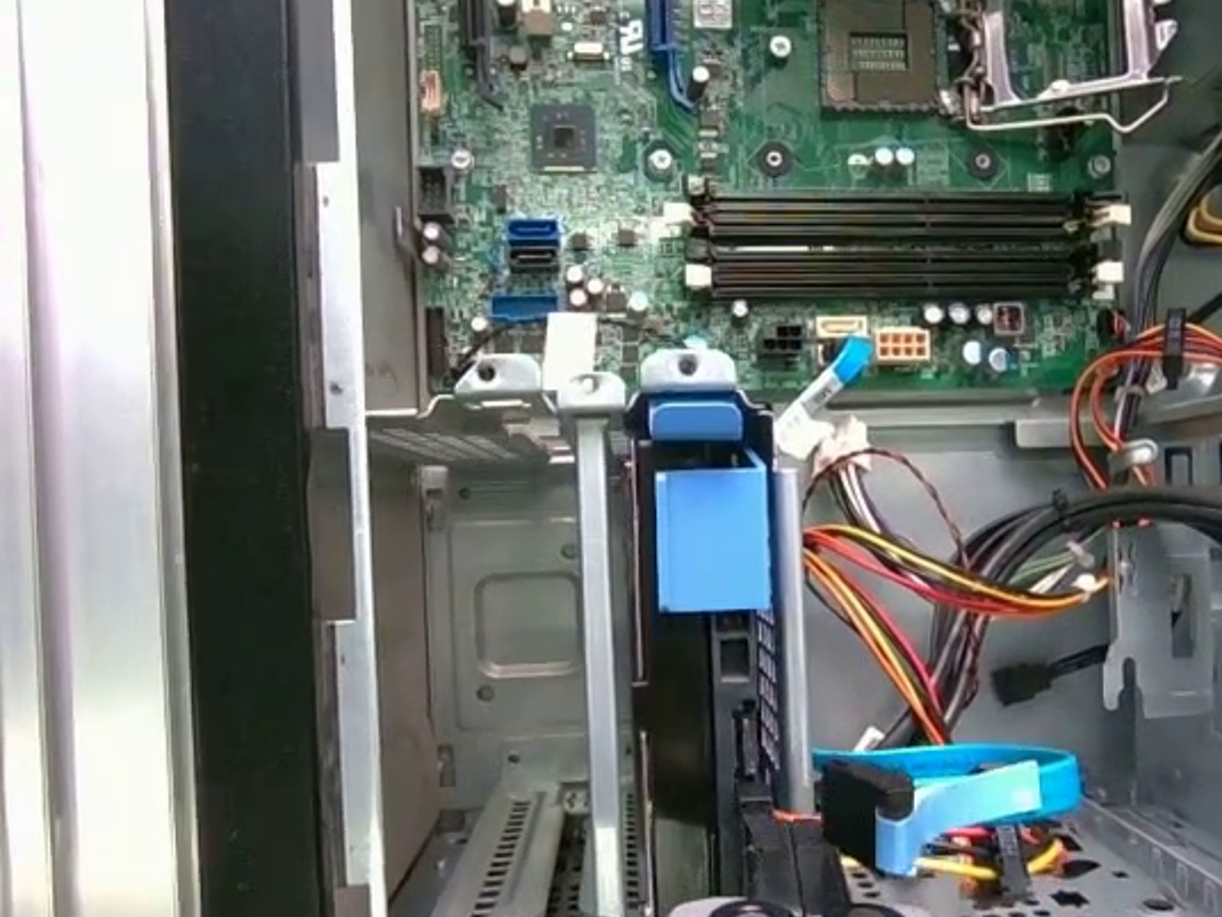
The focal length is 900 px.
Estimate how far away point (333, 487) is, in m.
0.150
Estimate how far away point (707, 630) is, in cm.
17.2
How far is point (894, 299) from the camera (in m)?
0.312
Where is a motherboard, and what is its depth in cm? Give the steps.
Position in the image: (680, 147)
Edges: (418, 174), (1111, 174)
Size in pixels = 1111 - 418 = 693 px
Actual size ~ 24.1 cm
Depth = focal length * actual size / size in pixels = 900 * 24.1 / 693 = 31.3 cm
